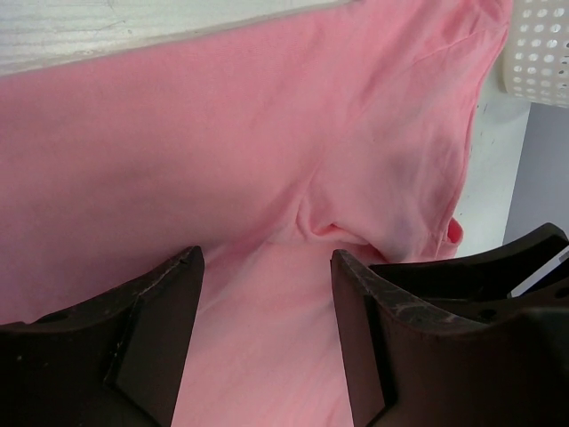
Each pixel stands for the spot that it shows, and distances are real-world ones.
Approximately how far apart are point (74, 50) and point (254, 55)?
2.72 inches

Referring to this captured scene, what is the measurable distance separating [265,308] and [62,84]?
140 mm

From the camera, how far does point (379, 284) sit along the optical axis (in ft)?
0.333

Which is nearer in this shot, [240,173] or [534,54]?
[240,173]

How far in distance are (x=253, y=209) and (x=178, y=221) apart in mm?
38

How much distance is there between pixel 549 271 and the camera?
0.204 metres

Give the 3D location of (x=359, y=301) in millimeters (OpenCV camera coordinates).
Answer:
(23, 23, 97)

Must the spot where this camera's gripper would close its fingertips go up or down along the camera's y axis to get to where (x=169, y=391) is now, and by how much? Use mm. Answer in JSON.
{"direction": "down", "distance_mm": 38}

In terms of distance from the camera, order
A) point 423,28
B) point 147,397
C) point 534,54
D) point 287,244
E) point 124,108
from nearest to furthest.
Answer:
point 147,397
point 124,108
point 287,244
point 423,28
point 534,54

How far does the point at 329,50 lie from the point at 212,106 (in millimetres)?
73

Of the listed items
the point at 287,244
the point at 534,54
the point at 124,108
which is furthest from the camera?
the point at 534,54

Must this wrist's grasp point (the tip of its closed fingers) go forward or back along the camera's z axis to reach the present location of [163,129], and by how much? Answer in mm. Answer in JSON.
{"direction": "back", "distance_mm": 21}

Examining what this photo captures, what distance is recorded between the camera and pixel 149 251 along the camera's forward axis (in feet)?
0.452

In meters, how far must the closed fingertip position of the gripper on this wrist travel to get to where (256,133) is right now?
0.055

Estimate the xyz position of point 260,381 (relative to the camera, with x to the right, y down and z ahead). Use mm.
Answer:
(-11, 99, 210)

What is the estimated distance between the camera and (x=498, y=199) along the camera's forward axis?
1.522ft

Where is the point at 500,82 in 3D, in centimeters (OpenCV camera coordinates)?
(22.6, -13.7, 35.1)

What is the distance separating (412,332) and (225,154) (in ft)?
0.358

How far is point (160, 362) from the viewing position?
0.331ft

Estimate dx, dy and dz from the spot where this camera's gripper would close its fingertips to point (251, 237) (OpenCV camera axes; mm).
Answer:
(-8, -7, 21)

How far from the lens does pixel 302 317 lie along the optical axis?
22.1 centimetres

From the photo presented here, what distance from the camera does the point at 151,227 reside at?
0.445ft

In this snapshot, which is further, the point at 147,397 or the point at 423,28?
the point at 423,28

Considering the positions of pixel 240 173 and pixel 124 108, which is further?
pixel 240 173

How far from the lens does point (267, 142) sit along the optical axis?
161 millimetres

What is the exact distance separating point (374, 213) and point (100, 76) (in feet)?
0.586

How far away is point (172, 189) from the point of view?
0.450 feet
